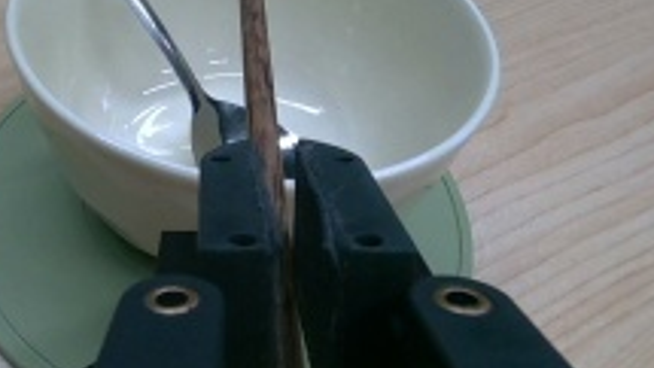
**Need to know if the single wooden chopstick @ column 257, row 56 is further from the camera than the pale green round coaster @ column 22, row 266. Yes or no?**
No

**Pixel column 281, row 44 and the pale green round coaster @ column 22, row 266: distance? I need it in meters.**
I get 0.11 meters.

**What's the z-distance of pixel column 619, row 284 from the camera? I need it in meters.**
It's 0.22 meters away.

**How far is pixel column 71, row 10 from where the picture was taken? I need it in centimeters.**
I'd say 18 centimeters.

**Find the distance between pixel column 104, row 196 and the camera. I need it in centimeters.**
That's 14 centimeters.

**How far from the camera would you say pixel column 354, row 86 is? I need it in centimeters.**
Depth: 22 centimeters.

